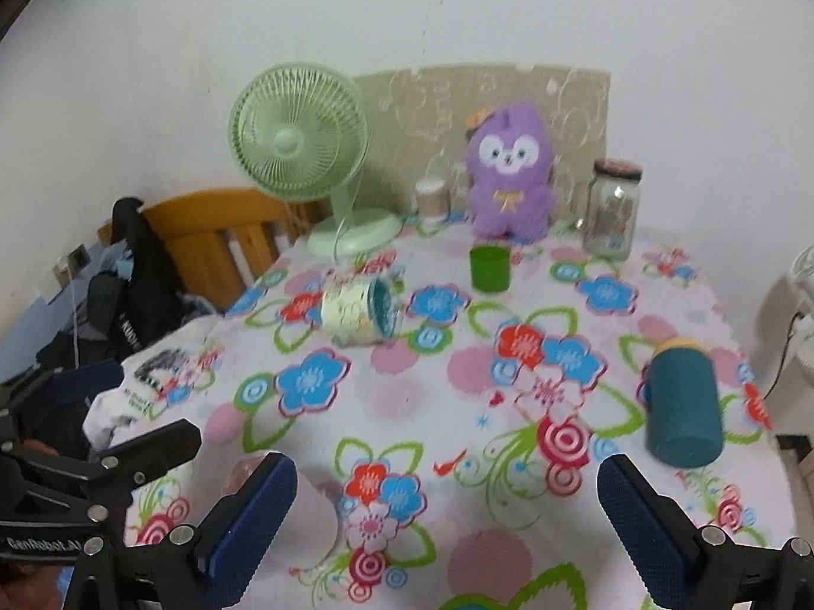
Input: Reading the objects left to right like words in a sentence, does the green fan come before or after the green cup?
Output: before
Input: To slide the green fan horizontally in the image until it touches the green cup, which way does the green fan move, left or right?
Output: right
